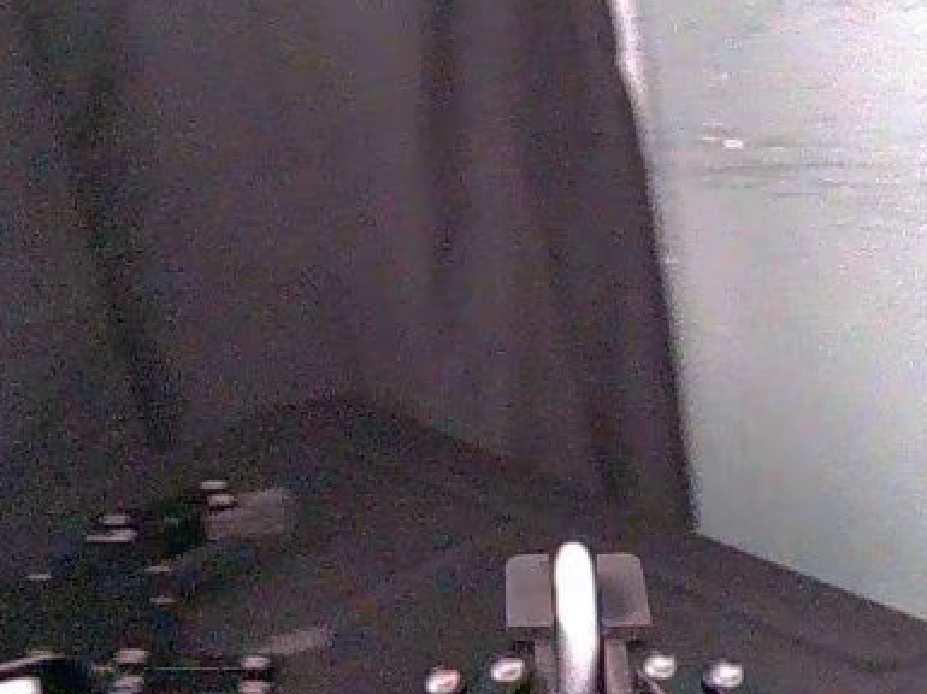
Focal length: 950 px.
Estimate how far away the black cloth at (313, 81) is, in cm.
81.2
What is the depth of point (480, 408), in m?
0.933
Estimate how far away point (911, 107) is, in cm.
70.9
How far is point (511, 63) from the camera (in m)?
0.876
